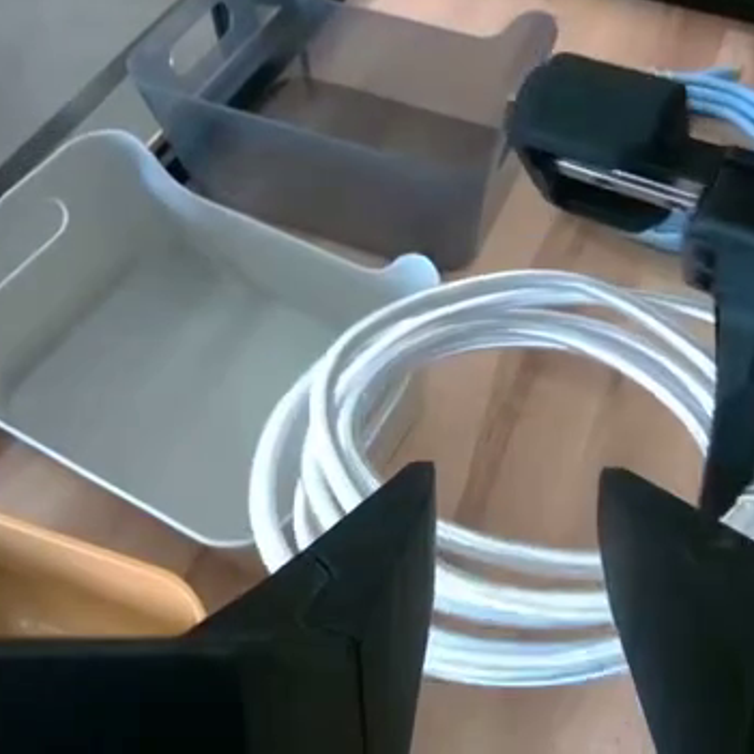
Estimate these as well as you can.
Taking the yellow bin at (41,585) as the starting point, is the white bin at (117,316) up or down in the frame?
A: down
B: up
B: up
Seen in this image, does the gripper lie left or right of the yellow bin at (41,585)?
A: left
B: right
B: right
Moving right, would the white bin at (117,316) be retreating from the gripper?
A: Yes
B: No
B: No
